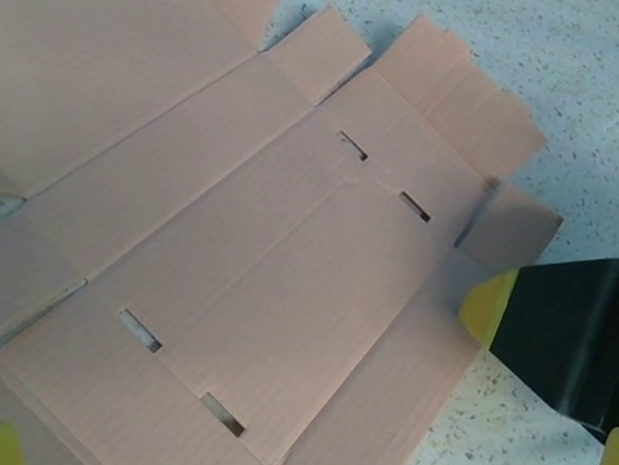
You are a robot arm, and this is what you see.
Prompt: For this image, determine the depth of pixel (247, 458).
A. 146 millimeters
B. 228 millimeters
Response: B

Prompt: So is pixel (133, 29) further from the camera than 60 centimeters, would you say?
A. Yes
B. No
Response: B

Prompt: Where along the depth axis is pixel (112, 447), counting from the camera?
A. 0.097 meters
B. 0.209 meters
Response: B

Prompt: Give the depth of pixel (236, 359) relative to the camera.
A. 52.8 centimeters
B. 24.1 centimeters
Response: B

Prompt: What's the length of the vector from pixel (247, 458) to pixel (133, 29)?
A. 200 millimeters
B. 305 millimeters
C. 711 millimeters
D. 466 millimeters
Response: A

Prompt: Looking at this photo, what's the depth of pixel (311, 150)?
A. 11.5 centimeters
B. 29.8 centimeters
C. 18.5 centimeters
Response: B

